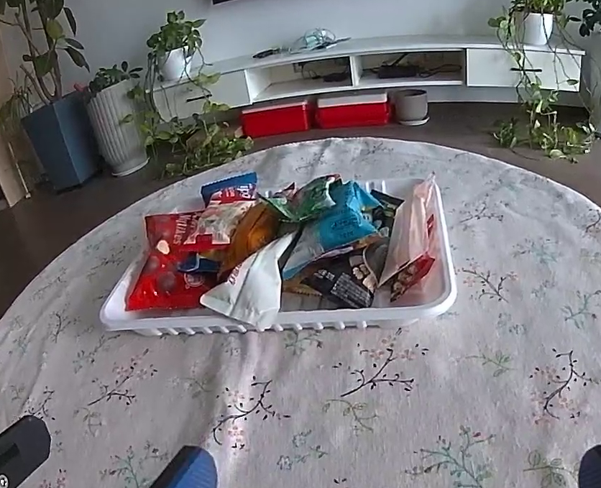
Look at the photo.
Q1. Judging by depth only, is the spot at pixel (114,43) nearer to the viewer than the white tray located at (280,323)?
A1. no

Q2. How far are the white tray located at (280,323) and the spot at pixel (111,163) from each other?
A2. 230.3cm

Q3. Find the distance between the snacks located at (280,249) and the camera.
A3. 31.6cm

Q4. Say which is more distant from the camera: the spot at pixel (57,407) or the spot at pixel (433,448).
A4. the spot at pixel (57,407)

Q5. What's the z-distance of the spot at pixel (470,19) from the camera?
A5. 186.9cm

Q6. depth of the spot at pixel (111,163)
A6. 226.7cm

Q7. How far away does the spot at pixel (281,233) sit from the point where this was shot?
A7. 35.6cm

